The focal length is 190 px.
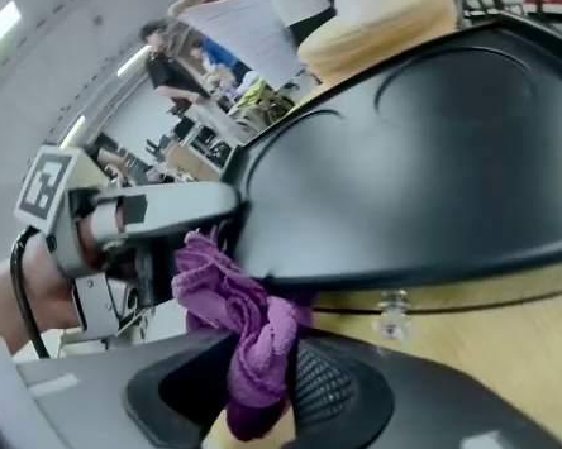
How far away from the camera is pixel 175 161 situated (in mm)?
2154

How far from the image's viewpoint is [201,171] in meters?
2.39

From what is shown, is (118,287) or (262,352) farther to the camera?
(118,287)

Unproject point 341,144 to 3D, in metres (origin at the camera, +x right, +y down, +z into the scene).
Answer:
(0.038, -0.050, 0.114)

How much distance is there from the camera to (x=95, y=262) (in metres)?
0.11

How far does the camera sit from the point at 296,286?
99 mm

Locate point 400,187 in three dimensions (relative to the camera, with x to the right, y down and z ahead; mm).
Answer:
(57, -18, 83)

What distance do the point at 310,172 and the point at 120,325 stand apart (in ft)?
0.61

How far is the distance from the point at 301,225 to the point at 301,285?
0.109 ft

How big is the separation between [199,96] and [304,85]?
185.7cm

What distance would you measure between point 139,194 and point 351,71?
0.948 ft

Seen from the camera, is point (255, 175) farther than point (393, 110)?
Yes

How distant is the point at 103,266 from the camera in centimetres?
11.4

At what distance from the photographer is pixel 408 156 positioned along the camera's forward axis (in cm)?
8.6

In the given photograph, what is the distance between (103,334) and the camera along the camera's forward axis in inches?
4.14

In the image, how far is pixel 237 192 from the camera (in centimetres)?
13.6

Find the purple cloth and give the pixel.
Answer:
(241,313)
